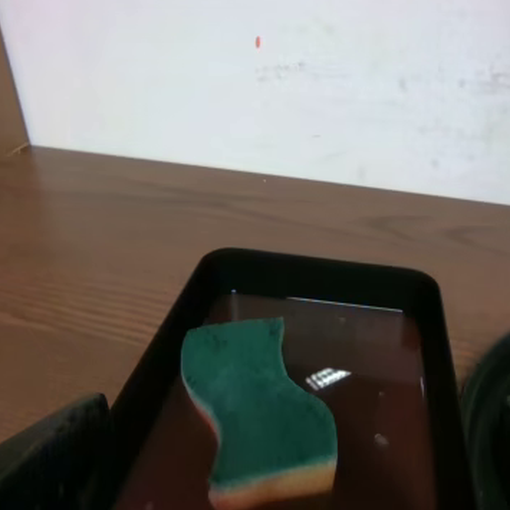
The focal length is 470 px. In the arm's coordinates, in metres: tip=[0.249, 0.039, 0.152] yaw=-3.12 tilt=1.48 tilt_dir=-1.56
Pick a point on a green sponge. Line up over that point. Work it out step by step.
Green sponge: pixel (269, 420)
Where the gripper would land: below the picture
Error right in the picture ≈ -0.011 m
Error up in the picture ≈ 0.110 m
Picture right, in the arm's axes = (cos(yaw), sin(yaw)) = (cos(-3.12), sin(-3.12)) = (-1.000, -0.022)
Picture up, in the arm's axes = (-sin(yaw), cos(yaw)) = (0.022, -1.000)
Move = error right × picture right + error up × picture up = -0.011 × (-1.000, -0.022) + 0.110 × (0.022, -1.000) = (0.013, -0.110) m
New position = tip + move = (0.249, 0.039) + (0.013, -0.110) = (0.262, -0.071) m
Distance to move = √(0.013² + (-0.110)²) = 0.111 m
Lined up to begin with (within 0.02 m)? 0.111 ≥ 0.02, so no
